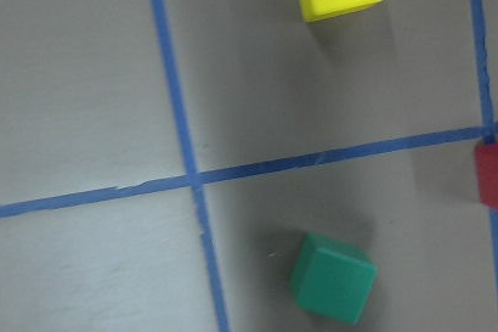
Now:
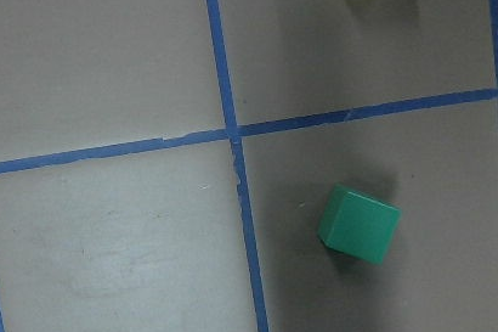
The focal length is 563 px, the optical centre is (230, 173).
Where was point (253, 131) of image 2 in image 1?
[216, 178]
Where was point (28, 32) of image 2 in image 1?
out of view
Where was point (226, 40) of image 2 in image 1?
[184, 80]
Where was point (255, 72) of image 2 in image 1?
[217, 114]
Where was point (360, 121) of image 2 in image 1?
[332, 163]
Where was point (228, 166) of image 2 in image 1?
[191, 215]
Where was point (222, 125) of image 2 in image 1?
[182, 172]
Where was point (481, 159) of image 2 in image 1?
[466, 202]
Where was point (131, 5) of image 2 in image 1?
[78, 44]
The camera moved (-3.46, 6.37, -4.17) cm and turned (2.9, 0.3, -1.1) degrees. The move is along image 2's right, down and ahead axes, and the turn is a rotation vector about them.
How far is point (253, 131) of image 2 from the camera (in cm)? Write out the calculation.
Match in image 1: (216, 178)
Lens distortion: small
Corrected for the turn = (216, 178) rotated by (-2.9, -0.3, 1.1) degrees = (213, 206)
Parallax in y = 206 − 131 = 75 px
Pixels from centre = 206 − 173 = 33 px
Depth = (focal length × move down − pixels from centre × move ahead) / parallax = (563 × 6.37 − 33 × (-4.17)) / 75 = (3586.31 − (-137.61)) / 75 = 3723.92 / 75 = 49.7 cm
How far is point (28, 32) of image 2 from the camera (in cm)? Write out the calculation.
Match in image 1: out of view, so can't triangulate
Depth by eye ≈ 48.3 cm
